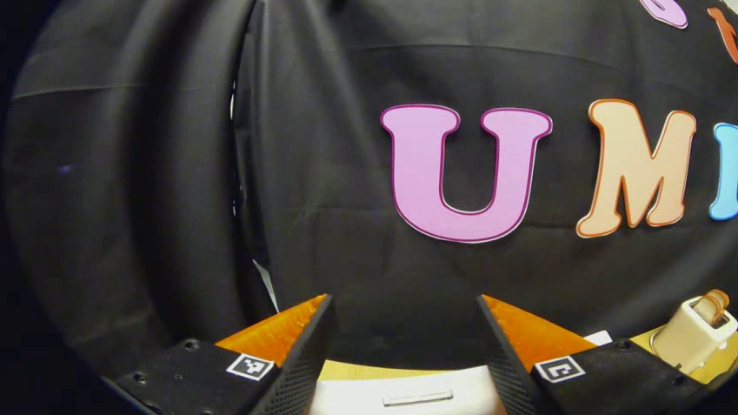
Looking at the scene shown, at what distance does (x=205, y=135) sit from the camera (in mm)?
412

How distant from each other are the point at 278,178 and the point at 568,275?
24.01 inches

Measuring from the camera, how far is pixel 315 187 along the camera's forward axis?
1.668 feet

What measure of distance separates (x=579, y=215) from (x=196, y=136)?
0.691 metres

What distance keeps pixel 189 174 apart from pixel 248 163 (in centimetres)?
12.5

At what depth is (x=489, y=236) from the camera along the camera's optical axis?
1.525ft

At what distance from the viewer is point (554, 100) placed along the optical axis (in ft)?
1.142

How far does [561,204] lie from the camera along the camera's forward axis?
0.402m

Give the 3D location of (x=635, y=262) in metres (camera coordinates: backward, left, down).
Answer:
(-0.383, -0.566, 0.164)

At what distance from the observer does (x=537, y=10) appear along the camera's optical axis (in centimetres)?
30.3

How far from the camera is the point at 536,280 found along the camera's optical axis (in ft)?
1.535

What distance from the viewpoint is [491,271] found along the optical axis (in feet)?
1.609

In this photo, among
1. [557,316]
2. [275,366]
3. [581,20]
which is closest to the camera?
[275,366]

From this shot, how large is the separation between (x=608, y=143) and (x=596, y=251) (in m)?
0.246

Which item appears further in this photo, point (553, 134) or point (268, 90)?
point (268, 90)

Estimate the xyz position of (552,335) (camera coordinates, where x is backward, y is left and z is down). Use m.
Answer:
(-0.088, -0.074, 0.065)

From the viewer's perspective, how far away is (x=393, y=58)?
0.430m

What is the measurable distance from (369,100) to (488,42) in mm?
248

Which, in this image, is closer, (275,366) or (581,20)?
(275,366)

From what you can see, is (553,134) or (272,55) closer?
(553,134)

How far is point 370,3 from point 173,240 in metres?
0.616

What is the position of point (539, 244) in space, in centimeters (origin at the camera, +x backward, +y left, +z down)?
(-44.2, -31.1, 8.6)

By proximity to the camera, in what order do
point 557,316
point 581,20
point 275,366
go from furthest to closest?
point 557,316 > point 581,20 > point 275,366
